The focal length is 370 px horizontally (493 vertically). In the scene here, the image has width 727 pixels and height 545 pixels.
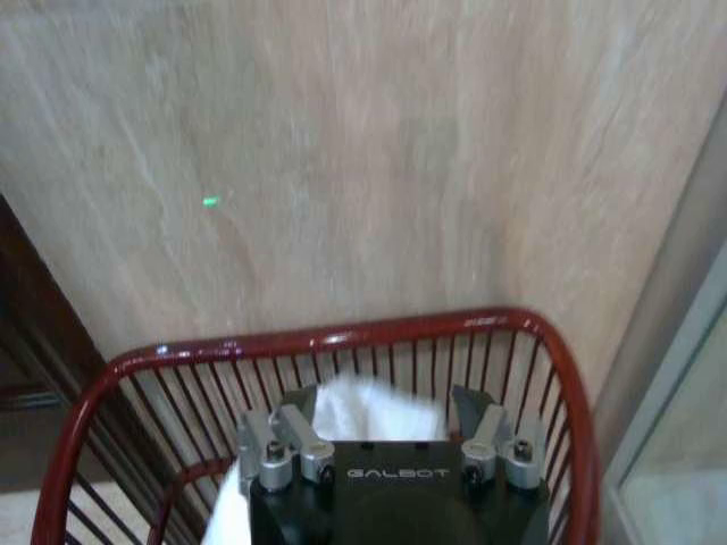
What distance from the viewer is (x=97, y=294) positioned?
0.281m

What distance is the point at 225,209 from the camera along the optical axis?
246 mm

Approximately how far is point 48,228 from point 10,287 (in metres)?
0.046

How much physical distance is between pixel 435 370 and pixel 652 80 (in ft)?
0.694

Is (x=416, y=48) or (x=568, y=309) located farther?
(x=568, y=309)

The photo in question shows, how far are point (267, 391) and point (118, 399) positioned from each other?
12.8 centimetres

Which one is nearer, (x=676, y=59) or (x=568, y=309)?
(x=676, y=59)

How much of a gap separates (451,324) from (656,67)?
17.2cm

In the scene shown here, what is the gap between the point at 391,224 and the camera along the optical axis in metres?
0.256

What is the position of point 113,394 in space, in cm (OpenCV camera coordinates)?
(-21.8, 7.3, 31.4)

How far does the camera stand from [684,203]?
0.246 meters

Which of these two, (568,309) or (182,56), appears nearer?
(182,56)

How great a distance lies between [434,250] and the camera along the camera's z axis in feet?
0.878

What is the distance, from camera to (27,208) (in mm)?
244

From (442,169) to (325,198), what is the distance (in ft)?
0.252

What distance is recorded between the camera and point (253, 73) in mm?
205

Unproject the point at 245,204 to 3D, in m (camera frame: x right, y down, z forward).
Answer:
(-0.081, -0.037, 0.245)

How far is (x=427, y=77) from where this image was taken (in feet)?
0.684

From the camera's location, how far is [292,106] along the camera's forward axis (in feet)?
0.703

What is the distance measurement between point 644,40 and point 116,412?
431mm

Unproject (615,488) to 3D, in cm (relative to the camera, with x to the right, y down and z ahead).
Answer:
(24.0, 15.2, 36.0)
